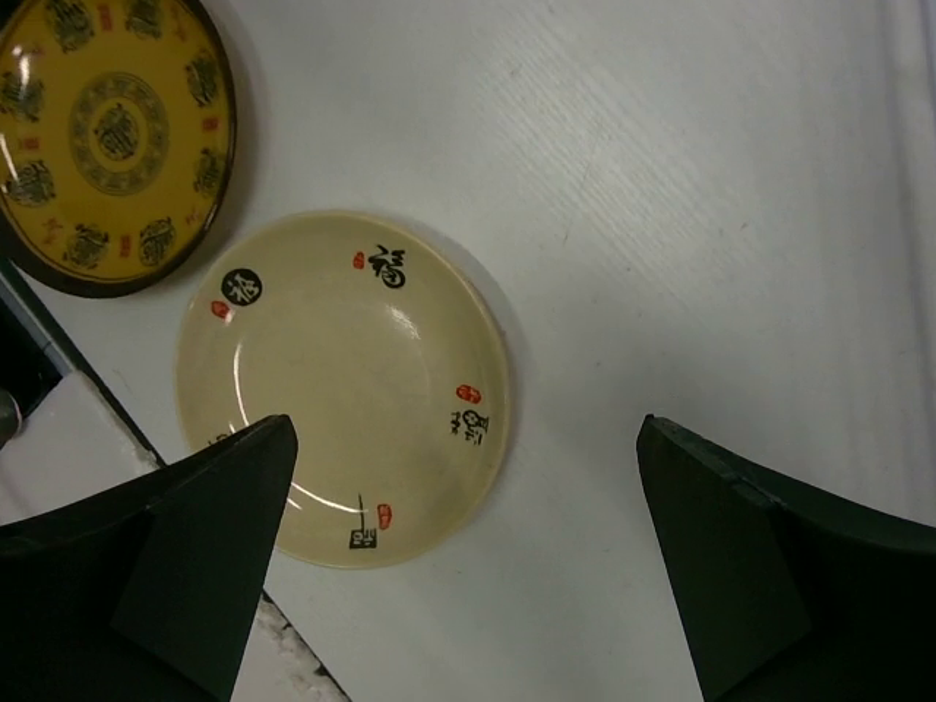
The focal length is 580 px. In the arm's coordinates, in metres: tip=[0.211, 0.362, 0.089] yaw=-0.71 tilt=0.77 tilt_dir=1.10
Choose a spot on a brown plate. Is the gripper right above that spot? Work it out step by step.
Brown plate: pixel (110, 132)
Where the gripper would land: (514, 376)
Gap right in the image ≈ -0.188 m
Gap up in the image ≈ 0.109 m
Image right, in the arm's axes = (cos(yaw), sin(yaw)) = (cos(-0.71), sin(-0.71)) = (0.758, -0.652)
Image up, in the arm's axes = (-sin(yaw), cos(yaw)) = (0.652, 0.758)
Move = gap right · image right + gap up · image up = -0.188 · (0.758, -0.652) + 0.109 · (0.652, 0.758) = (-0.071, 0.205) m
Target = tip + move = (0.211, 0.362) + (-0.071, 0.205) = (0.140, 0.567) m
Distance to move = √((-0.071)² + 0.205²) = 0.217 m
Lined up (within 0.02 m)? 0.217 ≥ 0.02, so no
